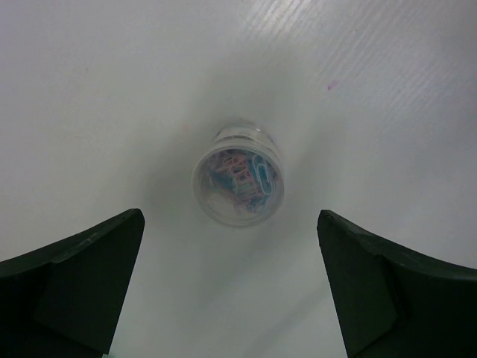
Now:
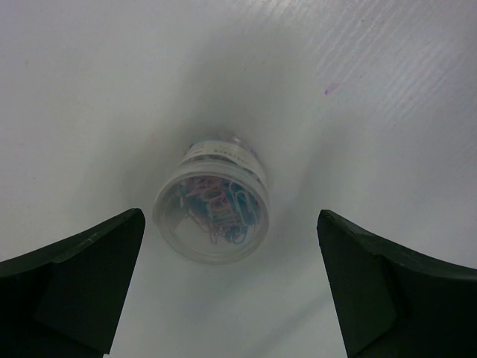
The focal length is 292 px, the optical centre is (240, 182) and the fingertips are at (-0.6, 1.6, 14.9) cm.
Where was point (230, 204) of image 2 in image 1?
[253, 177]
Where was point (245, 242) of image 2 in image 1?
[263, 211]
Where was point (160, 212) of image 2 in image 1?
[197, 185]
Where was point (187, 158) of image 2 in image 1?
[217, 140]
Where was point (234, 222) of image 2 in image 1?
[255, 193]
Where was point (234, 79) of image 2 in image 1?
[252, 79]
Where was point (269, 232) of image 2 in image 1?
[282, 205]
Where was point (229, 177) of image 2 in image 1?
[254, 150]
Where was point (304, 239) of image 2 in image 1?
[305, 220]
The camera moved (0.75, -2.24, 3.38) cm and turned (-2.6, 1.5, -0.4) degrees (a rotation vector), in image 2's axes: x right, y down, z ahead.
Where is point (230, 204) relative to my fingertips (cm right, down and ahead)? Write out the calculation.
In image 1: (253, 177)
Lens distortion: small
With the camera's turn undone = (253, 177) rotated by (2.6, -1.5, 0.4) degrees = (245, 164)
Disparity in y = 164 − 204 = -40 px
Pixels from centre = 164 − 182 = -18 px
Depth = (focal length × move down − pixels from centre × move ahead) / disparity = (292 × (-2.24) − (-18) × 3.38) / (-40) = (-654.08 − (-60.84)) / (-40) = -593.24 / (-40) = 14.8 cm
Right of the camera = (x − centre x) × depth / focal length = (230 − 240) × 14.8 / 292 = -0.5 cm
Down from the camera = (y − centre y) × depth / focal length = (204 − 182) × 14.8 / 292 = 1.1 cm
Offset = (right, down, depth) − fingertips = (-0.5, 1.1, 14.8) − (-0.6, 1.6, 14.9) = (0.1, -0.5, -0.1) cm
Between the fingers? yes
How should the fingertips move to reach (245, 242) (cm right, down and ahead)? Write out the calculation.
In image 1: (263, 211)
Lens distortion: small
With the camera's turn undone = (263, 211) rotated by (2.6, -1.5, 0.4) degrees = (255, 198)
Disparity in y = 198 − 242 = -44 px
Pixels from centre = 198 − 182 = 16 px
Depth = (focal length × move down − pixels from centre × move ahead) / disparity = (292 × (-2.24) − 16 × 3.38) / (-44) = (-654.08 − 54.08) / (-44) = -708.16 / (-44) = 16.1 cm
Right of the camera = (x − centre x) × depth / focal length = (245 − 240) × 16.1 / 292 = 0.3 cm
Down from the camera = (y − centre y) × depth / focal length = (242 − 182) × 16.1 / 292 = 3.3 cm
Offset = (right, down, depth) − fingertips = (0.3, 3.3, 16.1) − (-0.6, 1.6, 14.9) = (0.9, 1.7, 1.2) cm
Between the fingers? no
